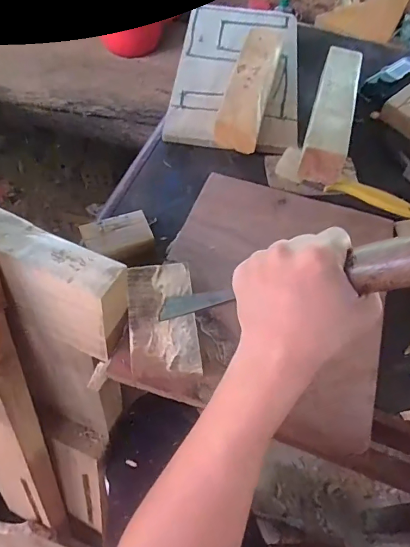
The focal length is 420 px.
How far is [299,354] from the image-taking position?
0.894 feet

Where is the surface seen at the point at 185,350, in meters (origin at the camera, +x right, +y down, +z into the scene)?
(-0.017, 0.066, 0.363)

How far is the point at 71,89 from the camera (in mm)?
1038

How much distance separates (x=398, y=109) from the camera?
1.850ft

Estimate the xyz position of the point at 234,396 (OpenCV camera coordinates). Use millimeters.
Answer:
(19, 82, 284)

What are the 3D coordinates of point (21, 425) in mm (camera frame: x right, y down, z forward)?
(-215, 178, 498)

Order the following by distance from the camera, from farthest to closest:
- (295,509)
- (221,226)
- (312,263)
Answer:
1. (295,509)
2. (221,226)
3. (312,263)

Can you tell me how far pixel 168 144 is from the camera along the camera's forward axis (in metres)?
0.56

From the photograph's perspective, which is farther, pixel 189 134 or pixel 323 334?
pixel 189 134

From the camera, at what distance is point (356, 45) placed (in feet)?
2.16

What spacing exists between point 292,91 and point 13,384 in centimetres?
51.7

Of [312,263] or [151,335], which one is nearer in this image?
[312,263]

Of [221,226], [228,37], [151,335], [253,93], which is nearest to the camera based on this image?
[151,335]

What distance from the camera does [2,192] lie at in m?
1.44

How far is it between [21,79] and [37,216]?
478 millimetres

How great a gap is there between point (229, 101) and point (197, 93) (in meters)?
0.08

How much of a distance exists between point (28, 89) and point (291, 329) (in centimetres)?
107.1

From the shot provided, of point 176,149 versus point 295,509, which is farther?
point 295,509

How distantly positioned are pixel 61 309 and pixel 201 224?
17.6 cm

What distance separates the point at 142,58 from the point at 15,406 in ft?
2.58

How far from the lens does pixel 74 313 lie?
353 millimetres

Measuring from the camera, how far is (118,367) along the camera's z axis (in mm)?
379

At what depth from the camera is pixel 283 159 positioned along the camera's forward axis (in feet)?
1.71
